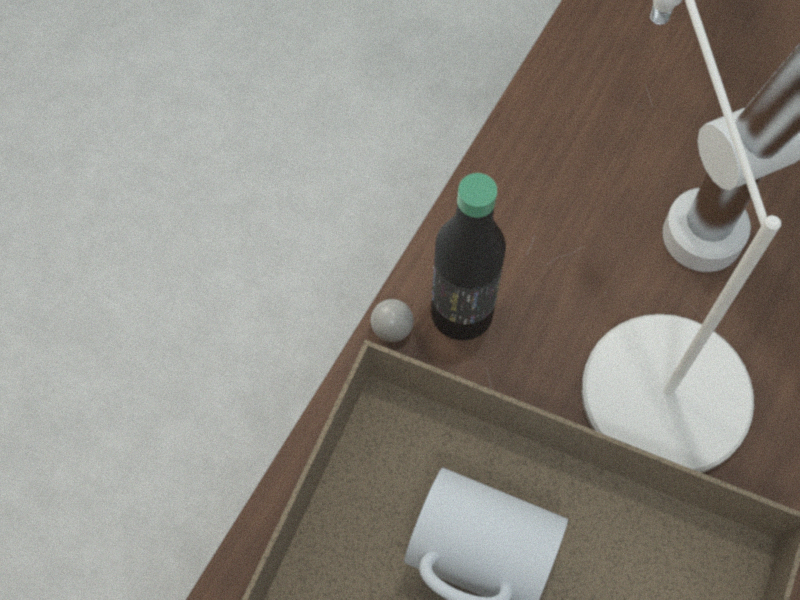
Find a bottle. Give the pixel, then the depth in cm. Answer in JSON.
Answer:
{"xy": [468, 262], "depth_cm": 95.7}

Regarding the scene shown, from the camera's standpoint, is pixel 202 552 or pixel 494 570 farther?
pixel 202 552

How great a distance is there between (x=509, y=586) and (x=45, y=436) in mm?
1246

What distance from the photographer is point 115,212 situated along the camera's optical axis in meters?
2.14

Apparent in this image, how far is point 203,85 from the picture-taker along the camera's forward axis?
89.07 inches

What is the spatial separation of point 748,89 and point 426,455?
0.53 meters

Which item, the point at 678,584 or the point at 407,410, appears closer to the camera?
the point at 678,584

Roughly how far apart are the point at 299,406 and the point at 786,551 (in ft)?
3.71

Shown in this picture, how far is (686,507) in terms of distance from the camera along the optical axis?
102.4cm

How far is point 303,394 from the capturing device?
2.00 m

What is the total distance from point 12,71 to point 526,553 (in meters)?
1.73

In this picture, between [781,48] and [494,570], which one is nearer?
[494,570]

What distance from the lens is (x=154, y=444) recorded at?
195.7 cm

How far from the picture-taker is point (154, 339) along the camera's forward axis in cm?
203.7

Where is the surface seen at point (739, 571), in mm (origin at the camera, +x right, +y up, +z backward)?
(294, -235, -1001)

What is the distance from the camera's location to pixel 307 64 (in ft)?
7.49

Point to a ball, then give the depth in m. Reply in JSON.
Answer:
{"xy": [392, 320], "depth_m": 1.060}

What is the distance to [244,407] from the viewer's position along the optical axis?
6.513 feet

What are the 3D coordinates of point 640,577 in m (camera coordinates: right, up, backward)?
(0.207, -0.239, -0.998)
